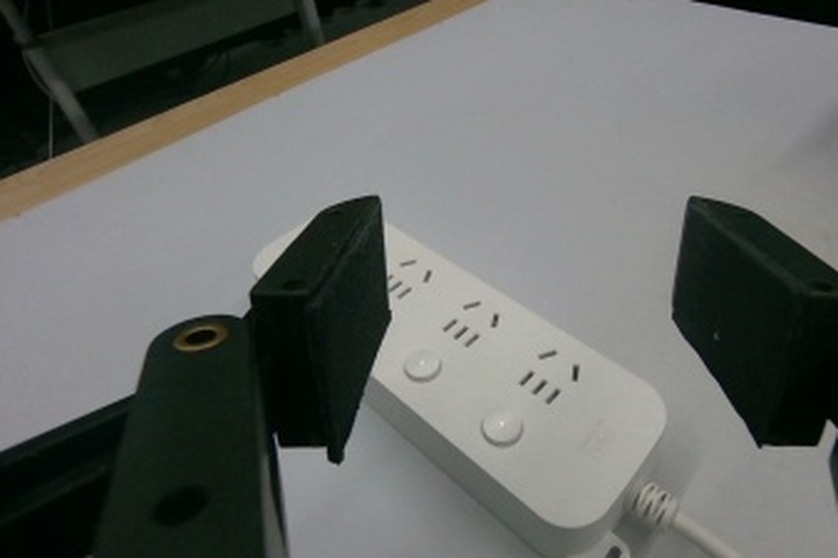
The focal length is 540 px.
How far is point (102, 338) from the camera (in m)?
0.28
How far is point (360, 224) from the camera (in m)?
0.10
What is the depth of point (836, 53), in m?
0.48
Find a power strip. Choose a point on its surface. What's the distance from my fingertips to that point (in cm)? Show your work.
Where the fingertips would meet: pixel (544, 270), depth ≈ 11.2 cm
Power strip: pixel (536, 422), depth ≈ 19.9 cm
Ahead = object depth − fingertip depth = 19.9 − 11.2 = 8.7 cm
Right of the fingertips ≈ 0.5 cm
Down from the fingertips ≈ 5.8 cm
Total distance = √(ahead² + right² + down²) = √(8.7² + 0.5² + 5.8²) = 10.5 cm
